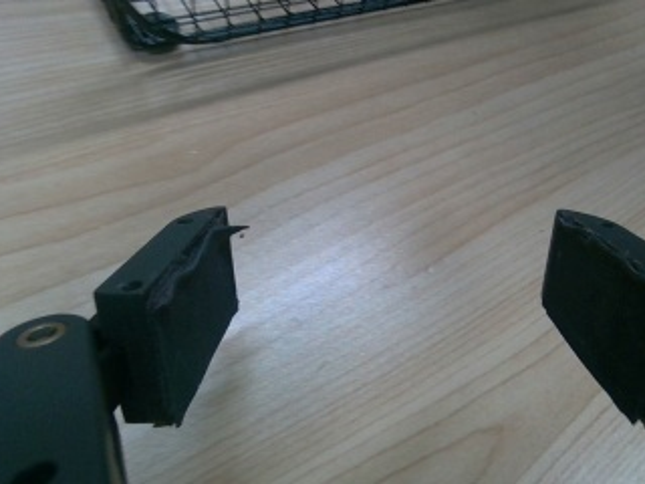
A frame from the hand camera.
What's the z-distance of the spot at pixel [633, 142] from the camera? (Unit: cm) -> ~20.1 centimetres
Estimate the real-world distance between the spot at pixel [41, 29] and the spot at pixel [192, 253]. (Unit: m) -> ~0.150 metres
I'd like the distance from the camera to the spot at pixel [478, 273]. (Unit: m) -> ~0.156 metres
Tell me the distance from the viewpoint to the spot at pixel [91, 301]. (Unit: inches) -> ~5.3 inches
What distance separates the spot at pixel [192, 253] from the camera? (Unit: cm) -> ~8.7 centimetres
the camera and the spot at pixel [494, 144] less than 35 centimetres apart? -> yes
